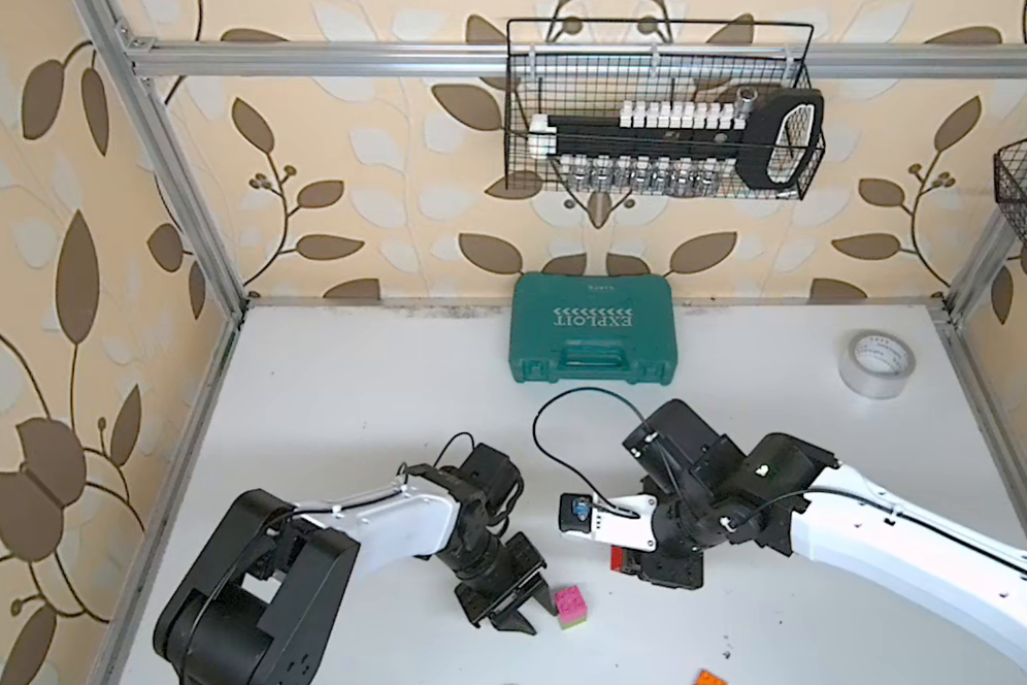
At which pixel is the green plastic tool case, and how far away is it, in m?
(564, 327), 1.142 m
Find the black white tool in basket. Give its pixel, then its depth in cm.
(775, 139), 85.2 cm
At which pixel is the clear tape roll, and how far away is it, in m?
(875, 363), 1.144 m
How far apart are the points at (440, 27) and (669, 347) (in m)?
0.532
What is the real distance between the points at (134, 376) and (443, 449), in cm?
47.1
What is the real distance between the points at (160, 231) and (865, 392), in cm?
103.7
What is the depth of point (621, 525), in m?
0.700
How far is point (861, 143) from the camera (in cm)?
103.6
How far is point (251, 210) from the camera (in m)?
1.138
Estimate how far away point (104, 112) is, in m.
0.940
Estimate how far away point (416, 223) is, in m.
1.142
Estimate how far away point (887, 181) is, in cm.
109.2
